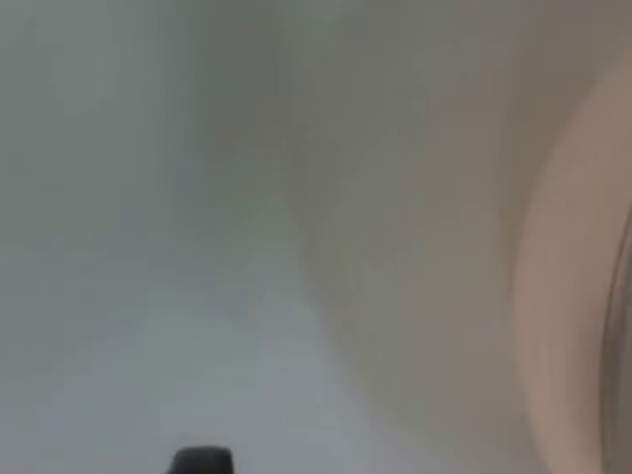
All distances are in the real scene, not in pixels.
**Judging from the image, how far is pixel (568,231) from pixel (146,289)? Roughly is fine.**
3 inches

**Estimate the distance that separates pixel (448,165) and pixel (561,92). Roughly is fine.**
1 inch

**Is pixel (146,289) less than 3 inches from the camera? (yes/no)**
No

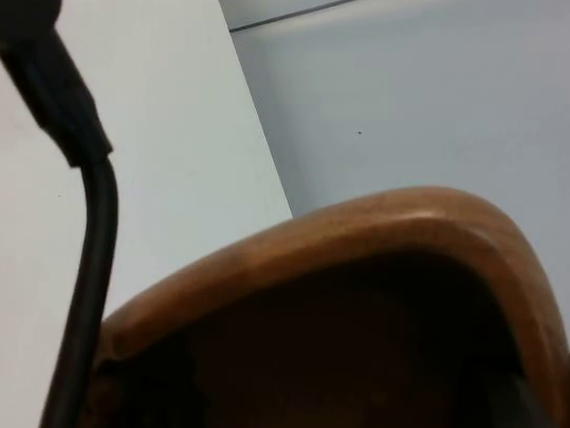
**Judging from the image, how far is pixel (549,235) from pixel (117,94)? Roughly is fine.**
14 inches

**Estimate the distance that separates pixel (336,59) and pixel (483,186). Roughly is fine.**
6 inches

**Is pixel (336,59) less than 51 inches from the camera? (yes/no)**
Yes

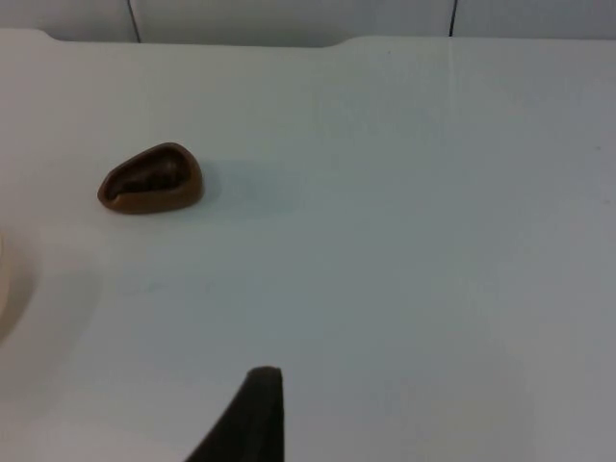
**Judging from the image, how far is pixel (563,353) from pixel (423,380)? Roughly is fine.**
4 inches

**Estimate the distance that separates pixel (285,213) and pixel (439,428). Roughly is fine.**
9 inches

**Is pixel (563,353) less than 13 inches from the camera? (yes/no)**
No

